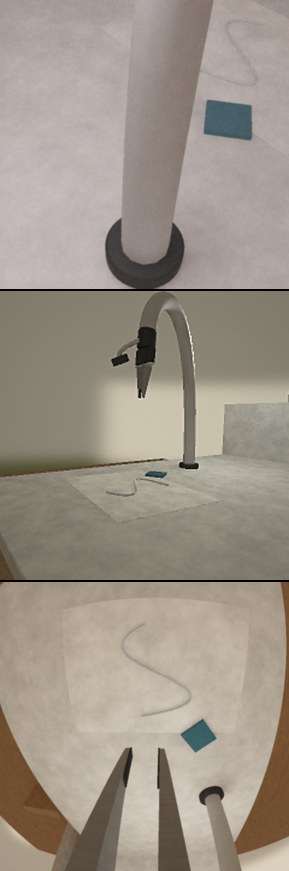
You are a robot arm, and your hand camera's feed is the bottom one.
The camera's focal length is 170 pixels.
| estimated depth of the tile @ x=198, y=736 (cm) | 41 |
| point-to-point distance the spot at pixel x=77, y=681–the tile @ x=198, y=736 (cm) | 33 |
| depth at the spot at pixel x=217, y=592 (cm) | 26 |
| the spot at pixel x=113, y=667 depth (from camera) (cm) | 36 |
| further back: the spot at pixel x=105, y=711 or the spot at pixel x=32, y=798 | spot at pixel x=32, y=798 |
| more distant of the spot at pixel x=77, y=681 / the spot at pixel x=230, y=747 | spot at pixel x=230, y=747 |
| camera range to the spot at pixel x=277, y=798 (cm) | 181 |
